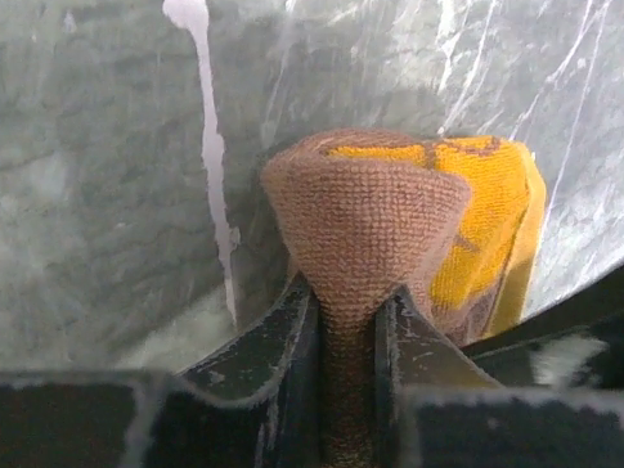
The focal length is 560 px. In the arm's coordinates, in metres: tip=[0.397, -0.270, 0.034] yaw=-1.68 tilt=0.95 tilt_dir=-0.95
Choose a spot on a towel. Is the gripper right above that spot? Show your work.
Towel: pixel (411, 212)
Going straight down, the gripper lands at: (294, 248)
Error right in the picture ≈ -0.002 m
Error up in the picture ≈ 0.023 m
Picture right, in the arm's axes = (cos(yaw), sin(yaw)) = (cos(-1.68), sin(-1.68)) = (-0.109, -0.994)
Picture up, in the arm's axes = (-sin(yaw), cos(yaw)) = (0.994, -0.109)
Move = error right × picture right + error up × picture up = -0.002 × (-0.109, -0.994) + 0.023 × (0.994, -0.109) = (0.023, -0.001) m
Goal = tip + move = (0.397, -0.270) + (0.023, -0.001) = (0.420, -0.271) m
Length of the move = √(0.023² + (-0.001)²) = 0.023 m
Lined up (within 0.02 m)? 0.023 ≥ 0.02, so no
